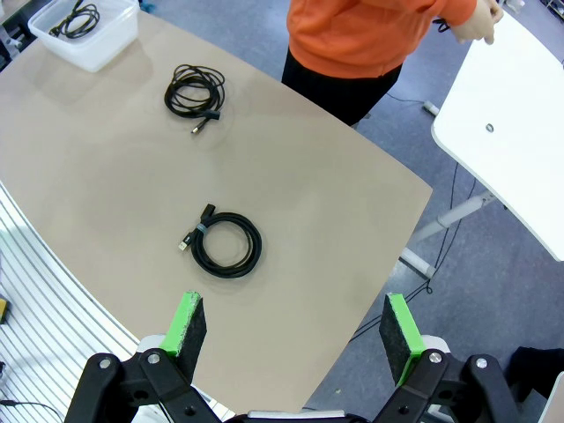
**How far off is the point at (191, 129) from the point at (515, 69)?
1) 1184 mm
2) 120 mm
3) 552 mm
4) 257 mm**
1)

**The point at (144, 324) vs the point at (191, 129): is the first one nearer the camera?
1) No
2) Yes**
2)

**Compare the depth of the point at (515, 69) and the point at (335, 383). Which is farther?
1) the point at (515, 69)
2) the point at (335, 383)**
2)

**What's the distance from my viewpoint to the point at (75, 330)?
1) 1226 mm
2) 601 mm
3) 2498 mm
4) 295 mm**
2)

**What's the camera's distance to the point at (531, 48)?
1) 639 mm
2) 263 mm
3) 997 mm
4) 410 mm**
3)

